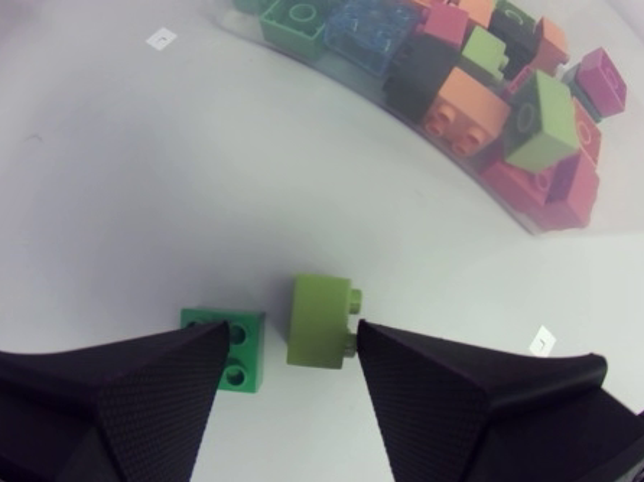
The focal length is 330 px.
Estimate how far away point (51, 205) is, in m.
0.15
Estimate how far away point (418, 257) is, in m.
0.14
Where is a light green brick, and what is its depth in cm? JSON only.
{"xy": [321, 321], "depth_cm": 11.2}
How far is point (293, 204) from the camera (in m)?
0.14
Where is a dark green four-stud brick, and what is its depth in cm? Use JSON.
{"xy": [249, 357], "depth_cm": 11.6}
